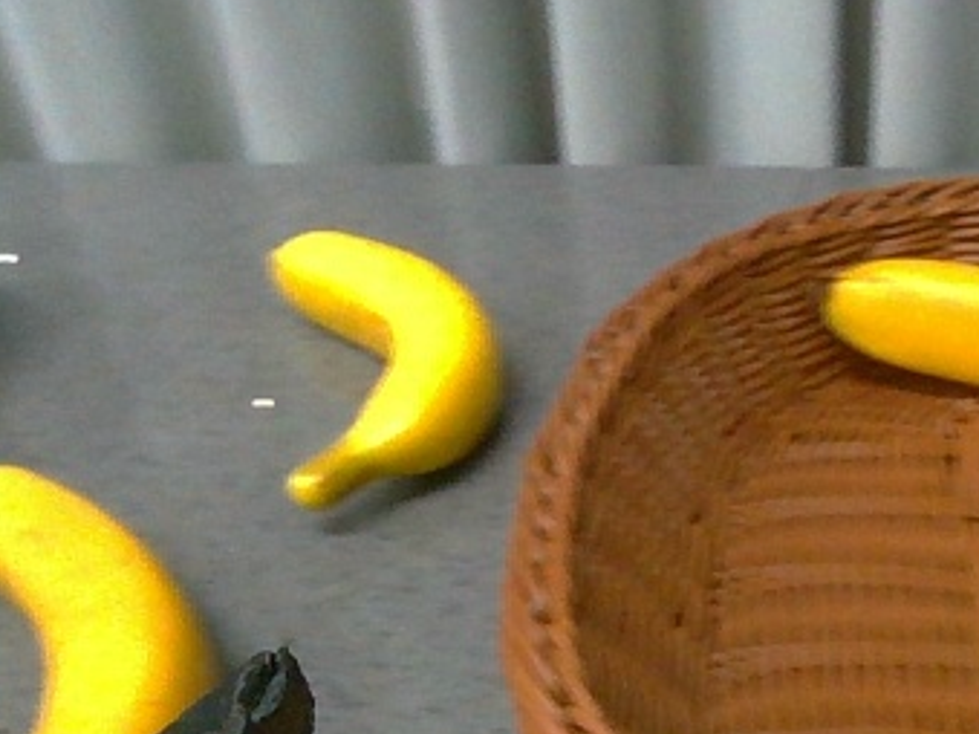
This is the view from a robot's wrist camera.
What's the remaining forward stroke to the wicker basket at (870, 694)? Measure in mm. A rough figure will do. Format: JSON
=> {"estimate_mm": 134}
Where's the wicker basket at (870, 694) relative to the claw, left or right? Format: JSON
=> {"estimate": "right"}
